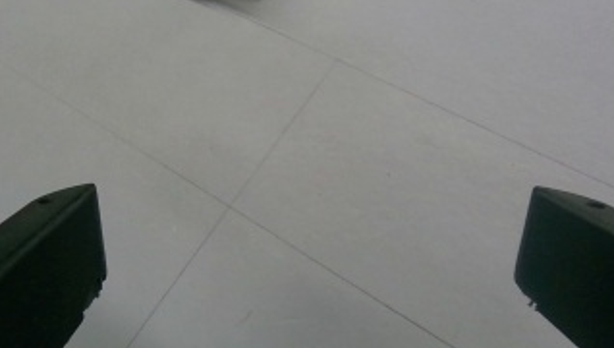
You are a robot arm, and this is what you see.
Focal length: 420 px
1. Which one is deeper in the image, pixel <58, 155> or pixel <580, 24>?
pixel <580, 24>
2. Which sits further from the lens, pixel <111, 252> or pixel <267, 37>?
pixel <267, 37>
3. Tell me the distance from the viewpoint to pixel <192, 176>. I need it in millimetres. Just the number.
190
4. Find the distance between pixel <441, 95> and the camera. I need it in millimetres. Just the number.
207
